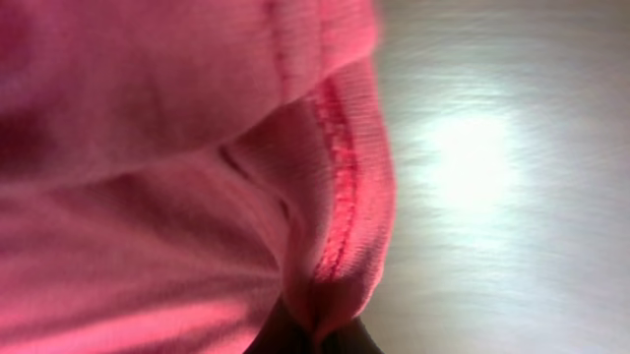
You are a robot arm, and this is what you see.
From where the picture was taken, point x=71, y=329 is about 4.1 in away.
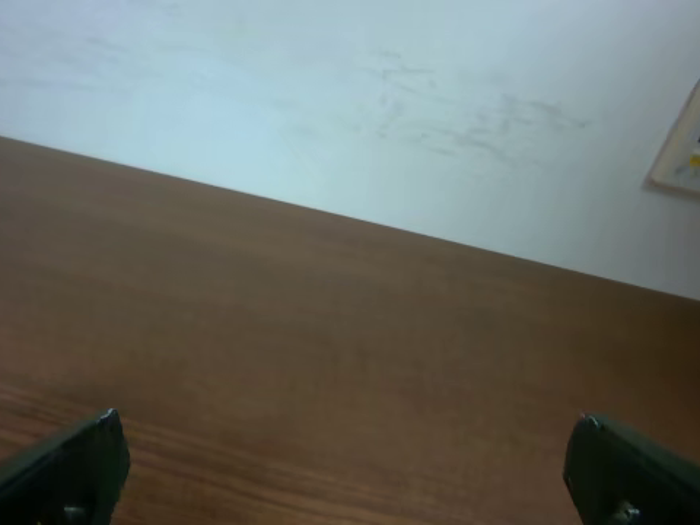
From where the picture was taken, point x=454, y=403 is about 14.4 in away.
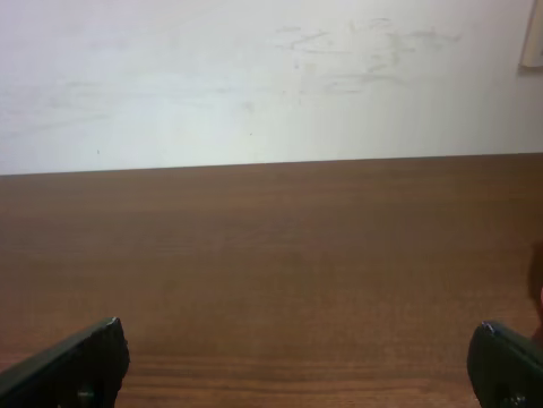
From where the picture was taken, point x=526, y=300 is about 12.3 in away.
